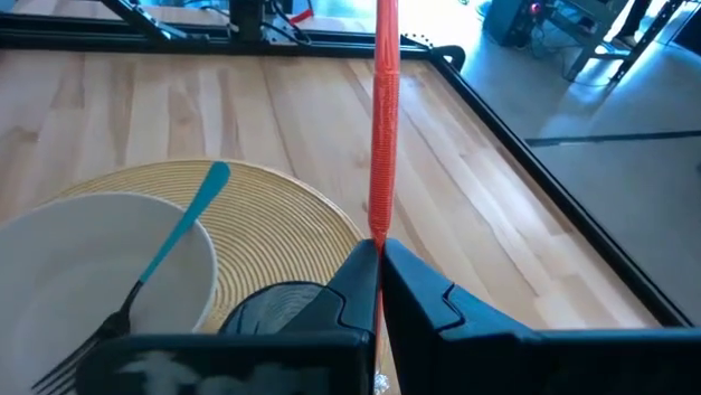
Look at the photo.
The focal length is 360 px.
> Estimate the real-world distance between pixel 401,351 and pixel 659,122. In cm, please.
approx. 358.6 centimeters
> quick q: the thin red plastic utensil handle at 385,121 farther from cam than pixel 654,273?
no
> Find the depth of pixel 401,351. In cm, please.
approx. 8.4 centimeters
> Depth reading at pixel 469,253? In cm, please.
approx. 41.6 centimeters
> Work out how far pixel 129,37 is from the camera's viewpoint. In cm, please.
approx. 56.8 centimeters
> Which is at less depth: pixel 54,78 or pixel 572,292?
pixel 572,292
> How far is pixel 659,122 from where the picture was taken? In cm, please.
approx. 273.2 centimeters
